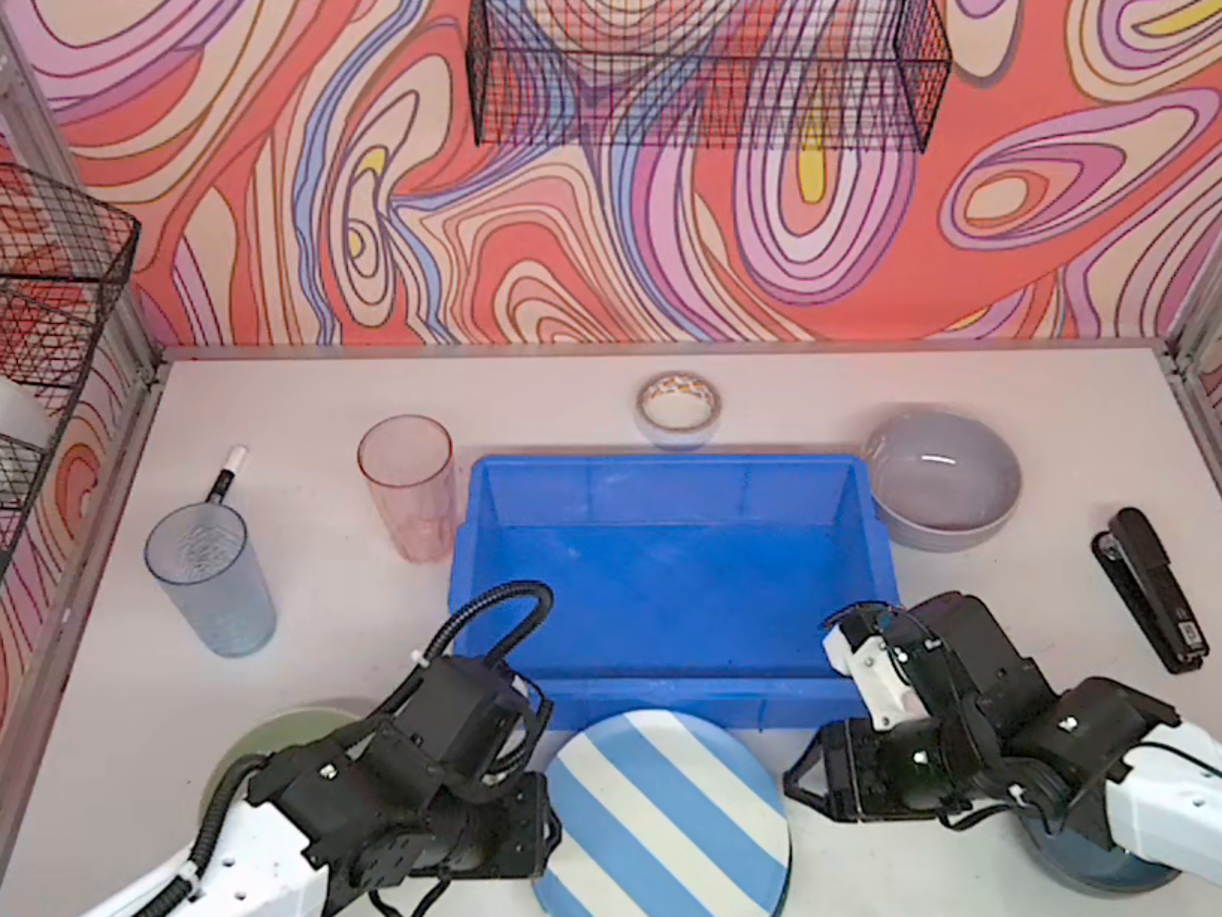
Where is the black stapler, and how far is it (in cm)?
(1131, 551), 101.1 cm
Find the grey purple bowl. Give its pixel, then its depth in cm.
(955, 478), 110.0 cm
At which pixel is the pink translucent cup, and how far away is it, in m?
(407, 460), 0.970 m
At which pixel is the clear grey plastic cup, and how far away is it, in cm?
(200, 556), 97.9 cm
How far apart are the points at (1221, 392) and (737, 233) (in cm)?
58.7
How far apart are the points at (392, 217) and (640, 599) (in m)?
0.477
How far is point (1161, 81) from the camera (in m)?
1.055
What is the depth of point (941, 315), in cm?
126.8
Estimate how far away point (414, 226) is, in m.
1.163
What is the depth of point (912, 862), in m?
0.872
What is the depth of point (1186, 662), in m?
0.977
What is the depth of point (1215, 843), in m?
0.532
